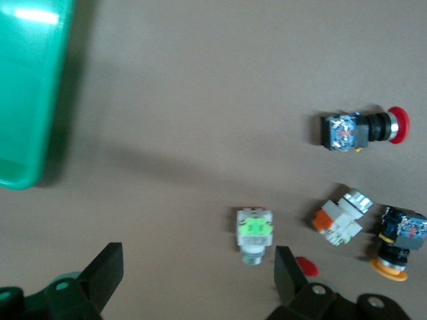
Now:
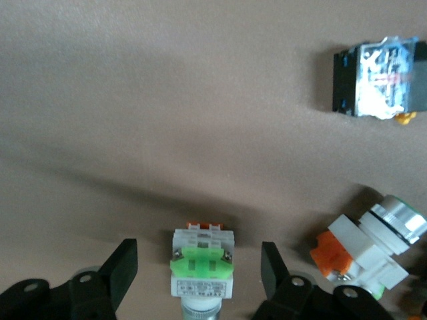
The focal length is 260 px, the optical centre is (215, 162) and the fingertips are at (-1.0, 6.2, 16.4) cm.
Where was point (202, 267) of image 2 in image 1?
[255, 229]
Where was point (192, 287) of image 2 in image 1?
[250, 240]
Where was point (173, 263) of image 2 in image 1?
[240, 227]
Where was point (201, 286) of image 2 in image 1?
[254, 239]
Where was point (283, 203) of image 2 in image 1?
[296, 194]
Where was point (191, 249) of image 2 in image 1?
[249, 219]
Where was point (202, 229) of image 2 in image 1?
[252, 210]
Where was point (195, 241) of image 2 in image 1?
[250, 215]
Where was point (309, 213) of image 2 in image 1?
[311, 199]
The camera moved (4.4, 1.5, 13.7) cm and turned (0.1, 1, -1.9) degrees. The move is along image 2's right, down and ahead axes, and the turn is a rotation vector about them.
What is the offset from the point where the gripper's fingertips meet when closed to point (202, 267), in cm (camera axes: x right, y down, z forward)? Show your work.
Match in image 1: (255, 229)
Lens distortion: small
Without the rotation = (255, 229) rotated by (-0.1, -1, 1.9) degrees = (248, 231)
Disparity in x = 248 - 202 = 46 px
Pixels from centre = 248 - 215 = 33 px
Depth = (focal length · move right - pixels from centre · move ahead) / disparity = (260 · 4.4 - 33 · 13.7) / 46 = (1144 - 452.1) / 46 = 691.9 / 46 = 15.0 cm
Right of the camera = (x - centre x) · depth / focal length = (202 - 215) · 15.0 / 260 = -0.8 cm
Down from the camera = (y - centre y) · depth / focal length = (267 - 162) · 15.0 / 260 = 6.1 cm
From the fingertips = (right, down, depth) - fingertips = (-0.8, 6.1, 15.0) - (-1.0, 6.2, 16.4) = (0.2, -0.1, -1.4) cm
Would closing now pinch that exact spot? yes
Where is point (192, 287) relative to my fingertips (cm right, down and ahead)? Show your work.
Match in image 1: (250, 240)
Lens distortion: small
Without the rotation = (250, 240) rotated by (-0.1, -1, 1.9) degrees = (243, 241)
Disparity in x = 243 - 192 = 51 px
Pixels from centre = 243 - 215 = 28 px
Depth = (focal length · move right - pixels from centre · move ahead) / disparity = (260 · 4.4 - 28 · 13.7) / 51 = (1144 - 383.6) / 51 = 760.4 / 51 = 14.9 cm
Right of the camera = (x - centre x) · depth / focal length = (192 - 215) · 14.9 / 260 = -1.3 cm
Down from the camera = (y - centre y) · depth / focal length = (287 - 162) · 14.9 / 260 = 7.2 cm
From the fingertips = (right, down, depth) - fingertips = (-1.3, 7.2, 14.9) - (-1.0, 6.2, 16.4) = (-0.3, 1.0, -1.5) cm
Would closing now pinch that exact spot? yes
